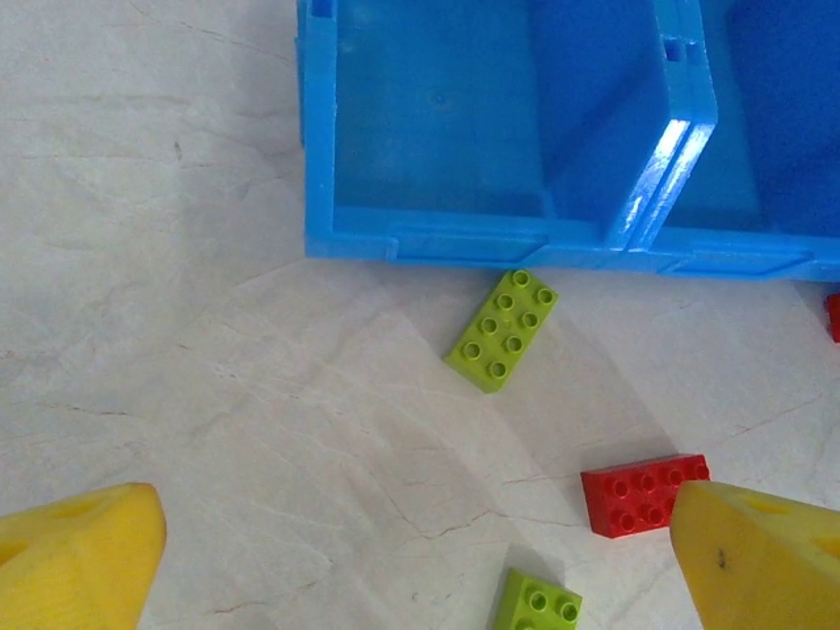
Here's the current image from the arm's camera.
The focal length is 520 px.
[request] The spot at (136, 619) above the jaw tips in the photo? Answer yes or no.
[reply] No
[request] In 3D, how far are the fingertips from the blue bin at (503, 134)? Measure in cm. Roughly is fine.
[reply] 27
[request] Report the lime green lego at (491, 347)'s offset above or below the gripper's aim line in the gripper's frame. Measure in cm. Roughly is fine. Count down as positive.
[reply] 6
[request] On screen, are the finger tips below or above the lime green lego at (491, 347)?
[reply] Below
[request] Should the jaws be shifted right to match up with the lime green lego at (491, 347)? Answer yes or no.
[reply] Yes
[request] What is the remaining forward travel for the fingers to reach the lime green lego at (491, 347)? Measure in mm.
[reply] 163
